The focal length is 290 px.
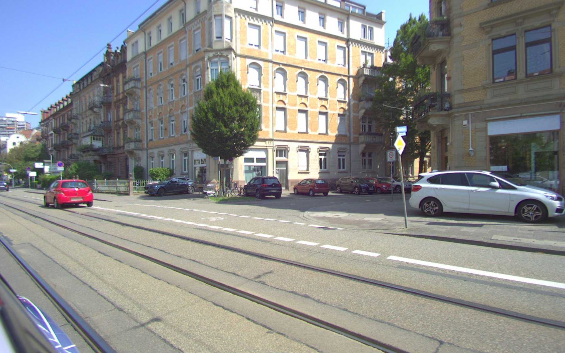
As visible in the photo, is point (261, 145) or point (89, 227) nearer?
point (89, 227)

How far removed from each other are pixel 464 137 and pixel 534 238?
28.8 feet

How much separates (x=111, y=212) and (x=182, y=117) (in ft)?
64.3

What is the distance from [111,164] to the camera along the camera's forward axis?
45078 mm

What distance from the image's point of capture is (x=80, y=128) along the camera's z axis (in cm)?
5386

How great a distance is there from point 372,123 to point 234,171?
18195 mm

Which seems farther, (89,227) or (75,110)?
(75,110)

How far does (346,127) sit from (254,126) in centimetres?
1564

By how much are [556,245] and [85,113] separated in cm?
6240

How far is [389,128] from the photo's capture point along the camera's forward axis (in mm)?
36291

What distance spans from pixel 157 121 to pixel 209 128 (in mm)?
17804

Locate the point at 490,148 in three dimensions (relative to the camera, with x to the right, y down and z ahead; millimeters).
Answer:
(9657, -1165, 13337)

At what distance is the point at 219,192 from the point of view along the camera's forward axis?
73.8 feet

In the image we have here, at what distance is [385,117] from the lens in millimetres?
36201

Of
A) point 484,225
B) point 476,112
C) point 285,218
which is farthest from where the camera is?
point 476,112

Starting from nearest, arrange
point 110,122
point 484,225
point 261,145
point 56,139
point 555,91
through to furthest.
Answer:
point 484,225 → point 555,91 → point 261,145 → point 110,122 → point 56,139

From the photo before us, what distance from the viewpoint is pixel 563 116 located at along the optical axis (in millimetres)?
11755

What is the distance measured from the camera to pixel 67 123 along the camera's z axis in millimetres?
60068

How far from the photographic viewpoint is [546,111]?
1207 centimetres

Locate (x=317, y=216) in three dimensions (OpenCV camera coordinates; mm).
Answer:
(1541, 1585, 11520)

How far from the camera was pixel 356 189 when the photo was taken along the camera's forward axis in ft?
87.1

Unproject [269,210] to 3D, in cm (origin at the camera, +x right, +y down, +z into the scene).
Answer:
(-44, 164, 1404)

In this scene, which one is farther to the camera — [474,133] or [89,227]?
[474,133]
